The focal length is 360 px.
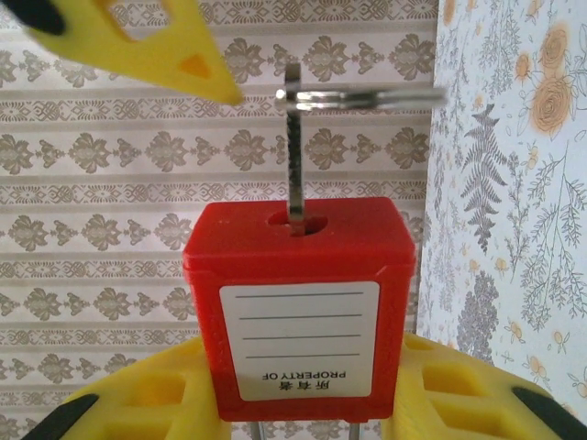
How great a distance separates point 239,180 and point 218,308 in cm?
56.7

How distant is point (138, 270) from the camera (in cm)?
66.1

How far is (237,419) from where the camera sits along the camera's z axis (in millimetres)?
77

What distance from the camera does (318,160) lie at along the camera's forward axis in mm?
604

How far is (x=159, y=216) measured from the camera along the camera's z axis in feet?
2.08

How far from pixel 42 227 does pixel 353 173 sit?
1.869 feet

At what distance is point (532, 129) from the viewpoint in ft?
0.98

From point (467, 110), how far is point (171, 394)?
44.8 centimetres

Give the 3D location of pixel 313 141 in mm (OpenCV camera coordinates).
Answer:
(28, -132, 597)

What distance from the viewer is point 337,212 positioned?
0.220ft

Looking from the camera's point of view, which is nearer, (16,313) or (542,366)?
(542,366)

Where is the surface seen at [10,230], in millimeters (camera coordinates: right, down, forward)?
(-526, 18, 650)

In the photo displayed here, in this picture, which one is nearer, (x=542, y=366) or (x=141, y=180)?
(x=542, y=366)

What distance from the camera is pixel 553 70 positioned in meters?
0.27

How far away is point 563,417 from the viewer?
0.06 m

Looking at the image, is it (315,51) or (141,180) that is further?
(141,180)

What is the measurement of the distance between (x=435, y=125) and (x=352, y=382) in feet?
1.71

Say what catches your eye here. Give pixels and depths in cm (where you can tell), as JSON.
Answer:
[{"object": "ring", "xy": [371, 94]}, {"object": "red padlock", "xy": [298, 302], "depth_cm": 6.1}, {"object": "metal key", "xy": [293, 147], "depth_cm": 6.3}]
